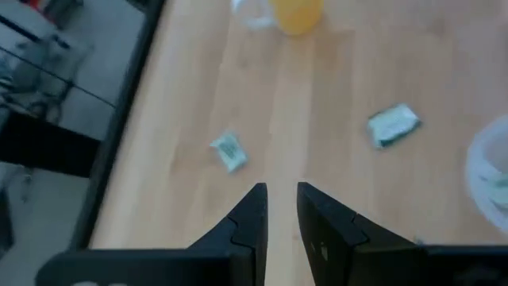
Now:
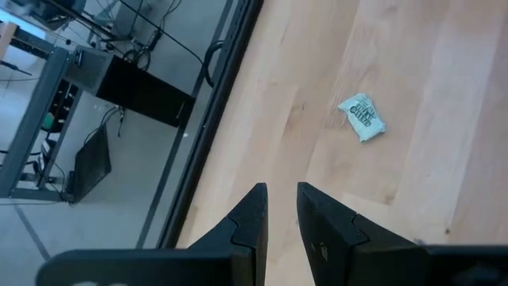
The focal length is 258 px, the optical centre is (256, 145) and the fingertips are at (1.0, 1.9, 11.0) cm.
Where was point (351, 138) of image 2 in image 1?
[222, 170]
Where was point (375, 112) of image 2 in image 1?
[238, 146]
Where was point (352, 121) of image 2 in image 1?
[221, 155]
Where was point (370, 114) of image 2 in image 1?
[235, 148]
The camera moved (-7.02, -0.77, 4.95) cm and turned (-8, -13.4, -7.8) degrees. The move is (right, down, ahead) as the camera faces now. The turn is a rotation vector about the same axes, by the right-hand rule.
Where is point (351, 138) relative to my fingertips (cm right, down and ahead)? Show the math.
Same point in image 1: (222, 170)
Lens distortion: small
With the camera's turn undone = (222, 170) rotated by (8, 13.4, 7.8) degrees = (282, 133)
Parallax in x = 282 − 351 = -69 px
Pixels from centre = 282 − 256 = 26 px
Depth = (focal length × move right − pixels from centre × move ahead) ÷ parallax = (258 × (-7.02) − 26 × 4.95) ÷ (-69) = (-1811.16 − 128.7) ÷ (-69) = -1939.86 ÷ (-69) = 28.1 cm
Right of the camera = (x − centre x) × depth ÷ focal length = (351 − 256) × 28.1 ÷ 258 = 10.3 cm
Down from the camera = (y − centre y) × depth ÷ focal length = (138 − 145) × 28.1 ÷ 258 = -0.8 cm
Offset = (right, down, depth) − fingertips = (10.3, -0.8, 28.1) − (1.0, 1.9, 11.0) = (9.3, -2.7, 17.1) cm
Would closing now pinch that exact spot? no
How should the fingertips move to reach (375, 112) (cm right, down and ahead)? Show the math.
Same point in image 1: (238, 146)
Lens distortion: small
With the camera's turn undone = (238, 146) rotated by (8, 13.4, 7.8) degrees = (301, 111)
Parallax in x = 301 − 375 = -74 px
Pixels from centre = 301 − 256 = 45 px
Depth = (focal length × move right − pixels from centre × move ahead) ÷ parallax = (258 × (-7.02) − 45 × 4.95) ÷ (-74) = (-1811.16 − 222.75) ÷ (-74) = -2033.91 ÷ (-74) = 27.5 cm
Right of the camera = (x − centre x) × depth ÷ focal length = (375 − 256) × 27.5 ÷ 258 = 12.7 cm
Down from the camera = (y − centre y) × depth ÷ focal length = (112 − 145) × 27.5 ÷ 258 = -3.5 cm
Offset = (right, down, depth) − fingertips = (12.7, -3.5, 27.5) − (1.0, 1.9, 11.0) = (11.7, -5.4, 16.5) cm
Would closing now pinch that exact spot? no
